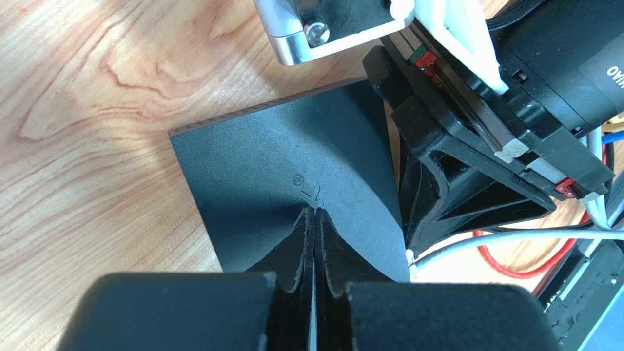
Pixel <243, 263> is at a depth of 145 mm.
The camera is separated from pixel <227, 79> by 147 mm.
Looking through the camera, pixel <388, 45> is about 123 mm away.
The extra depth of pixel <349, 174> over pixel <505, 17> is 48 mm.
